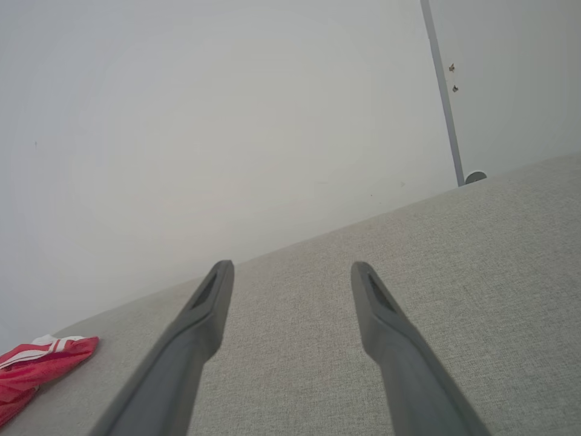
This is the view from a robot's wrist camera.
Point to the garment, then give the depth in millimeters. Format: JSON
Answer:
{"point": [5, 381], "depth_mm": 348}
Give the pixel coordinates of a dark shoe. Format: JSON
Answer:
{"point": null}
